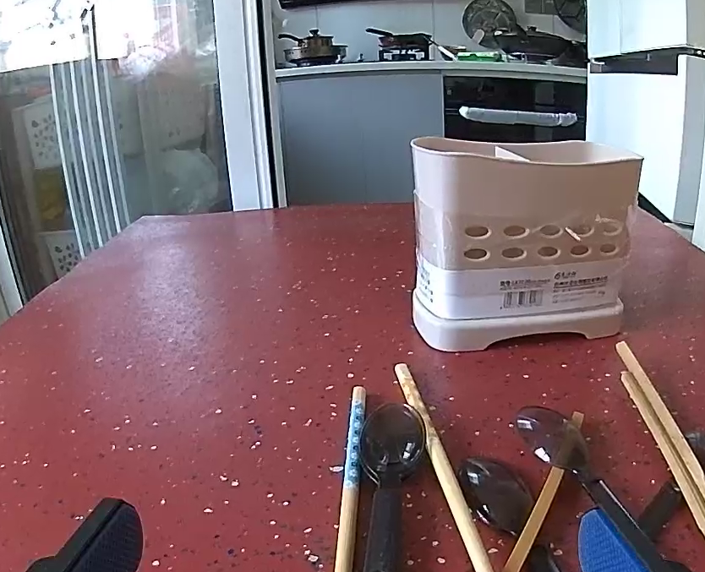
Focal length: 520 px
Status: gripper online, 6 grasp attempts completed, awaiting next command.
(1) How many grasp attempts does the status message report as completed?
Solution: The status message reports 6 completed grasp attempts.
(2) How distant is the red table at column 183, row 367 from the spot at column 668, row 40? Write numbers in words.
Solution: Eighty-four centimetres.
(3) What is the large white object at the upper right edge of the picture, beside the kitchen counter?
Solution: A refrigerator
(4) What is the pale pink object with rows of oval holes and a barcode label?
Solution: It is a plastic utensil holder.
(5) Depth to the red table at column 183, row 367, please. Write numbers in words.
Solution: Thirty-four centimetres.
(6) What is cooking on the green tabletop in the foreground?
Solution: Nothing; the tabletop is red.
